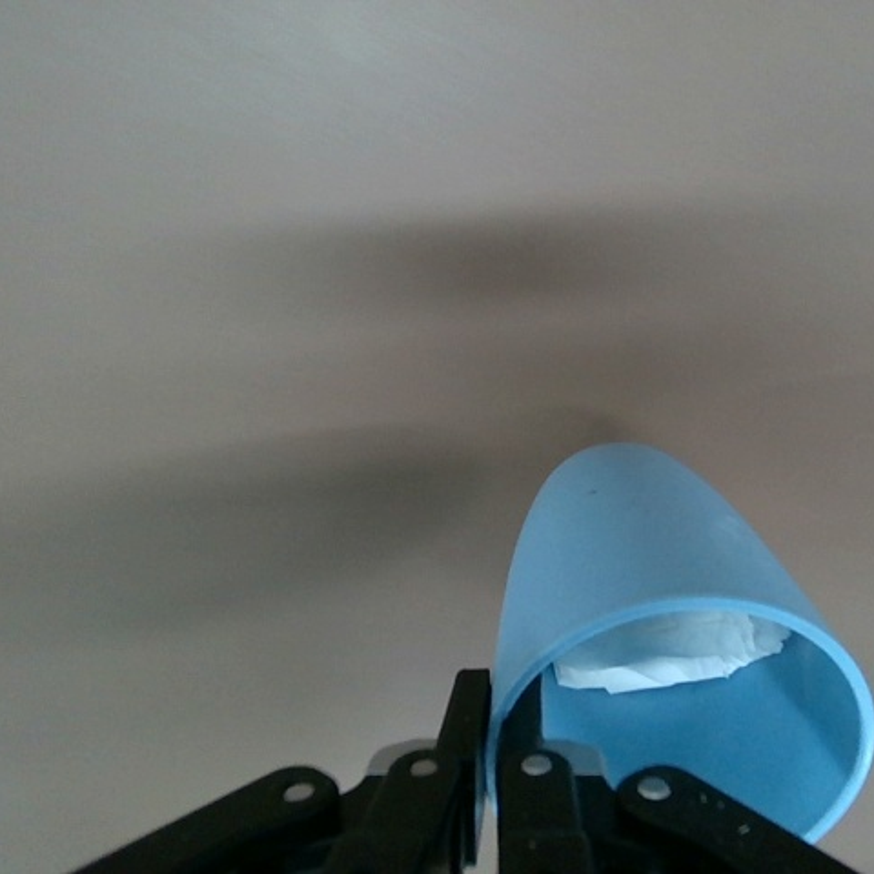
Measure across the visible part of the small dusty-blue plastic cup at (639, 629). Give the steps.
Actual size ≈ 7.9 cm
Edges: (502, 609), (855, 662)
Apparent size = √((855 - 502)² + (662 - 609)²) = 357 px
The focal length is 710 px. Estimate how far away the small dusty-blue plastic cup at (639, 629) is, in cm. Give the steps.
Depth = focal length · actual size / apparent size = 710 · 7.9 / 357 = 15.7 cm
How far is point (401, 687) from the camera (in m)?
0.356
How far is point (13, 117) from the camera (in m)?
0.235
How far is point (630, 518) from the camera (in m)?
0.176
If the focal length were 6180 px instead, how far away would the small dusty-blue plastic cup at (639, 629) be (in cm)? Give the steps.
Depth = focal length · actual size / apparent size = 6180 · 7.9 / 357 = 136.8 cm
